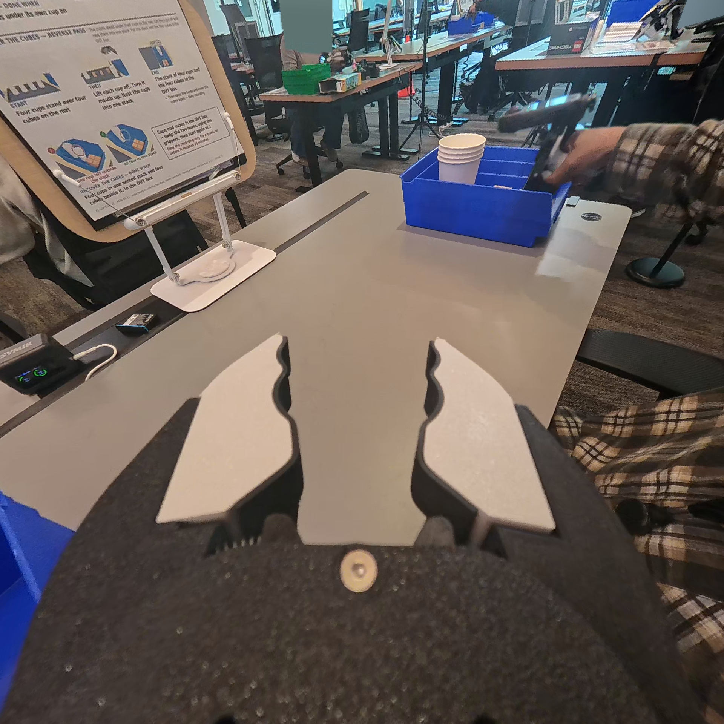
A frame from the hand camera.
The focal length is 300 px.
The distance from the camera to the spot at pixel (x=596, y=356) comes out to 0.46 metres.
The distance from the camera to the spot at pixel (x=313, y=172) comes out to 2.57 metres.
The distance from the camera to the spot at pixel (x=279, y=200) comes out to 2.77 metres.
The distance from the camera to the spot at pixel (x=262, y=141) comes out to 4.19 metres.
